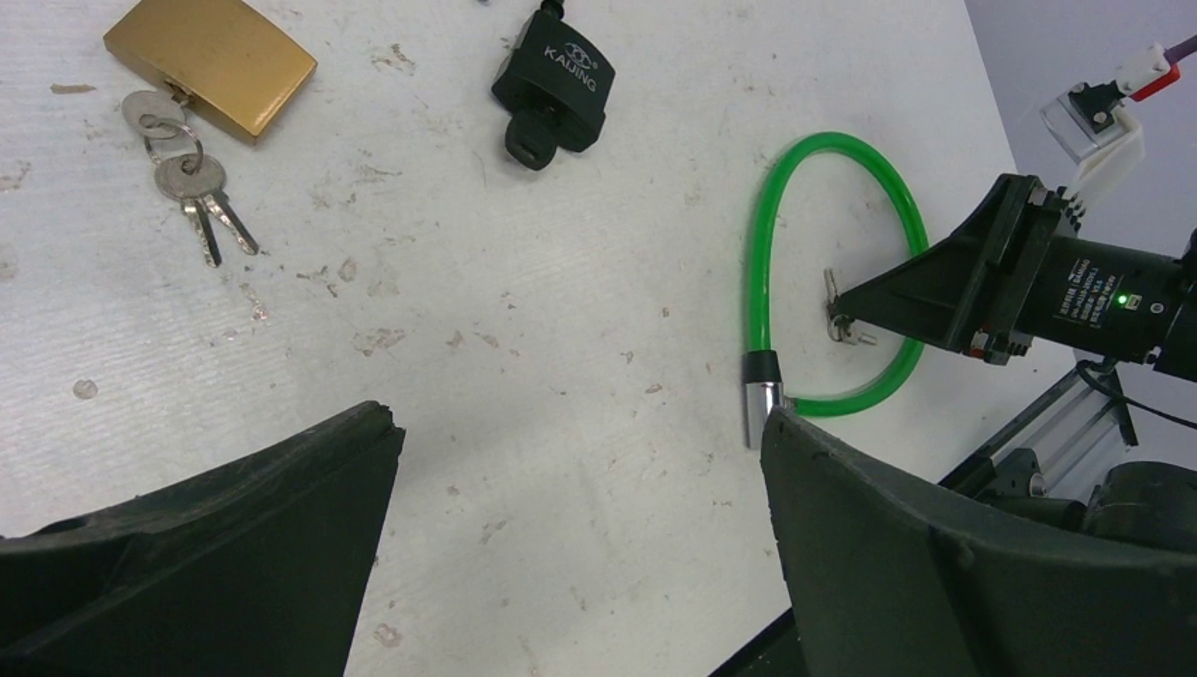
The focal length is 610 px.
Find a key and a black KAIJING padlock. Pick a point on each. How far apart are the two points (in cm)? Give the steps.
Key: at (196, 189), depth ≈ 23.4 cm
Black KAIJING padlock: at (555, 81), depth ≈ 29.4 cm
Offset across the image ≈ 15.1 cm
Depth offset = 29.4 − 23.4 = 6.0 cm
Straight-line distance = √(offset across the image² + depth offset²) = √(15.1² + 6.0²) = 16.2 cm
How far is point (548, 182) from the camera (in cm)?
31.9
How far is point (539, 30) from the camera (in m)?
0.30
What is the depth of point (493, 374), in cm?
29.0
